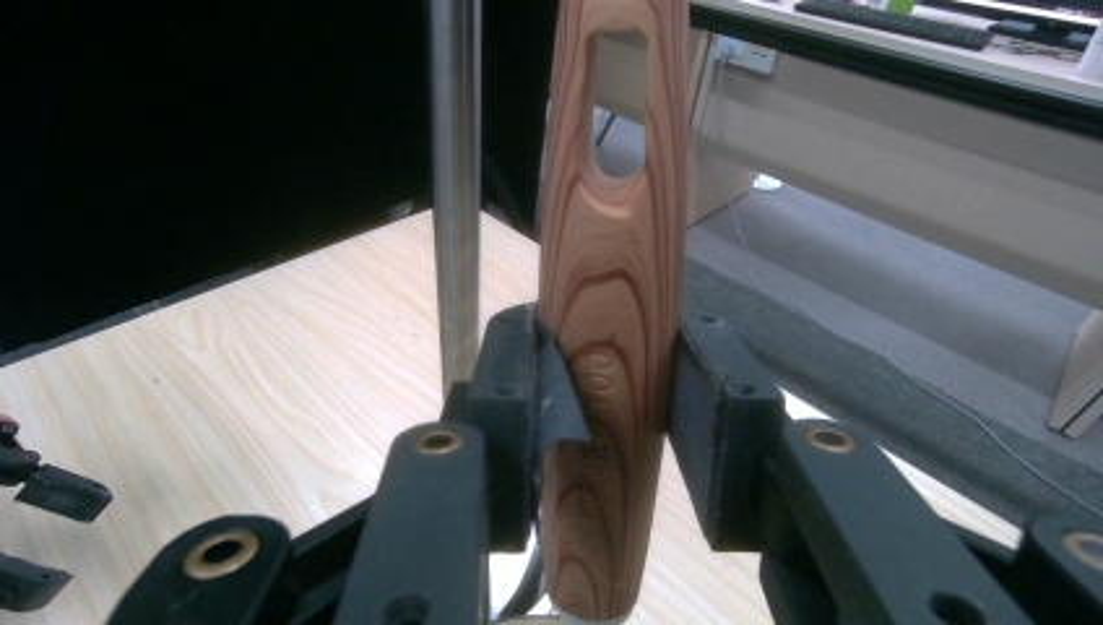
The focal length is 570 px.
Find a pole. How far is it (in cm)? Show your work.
Position in the image: (456, 183)
Edge pixels: (435, 203), (479, 203)
Span in pixels = 479 - 435 = 44 px
Actual span ≈ 1.6 cm
Depth = focal length × actual span / span in pixels = 570 × 1.6 / 44 = 20.7 cm
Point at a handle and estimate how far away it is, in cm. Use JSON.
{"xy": [617, 324], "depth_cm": 9.3}
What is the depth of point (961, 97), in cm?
86.3
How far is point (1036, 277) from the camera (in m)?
1.286
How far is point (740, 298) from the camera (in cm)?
169.6
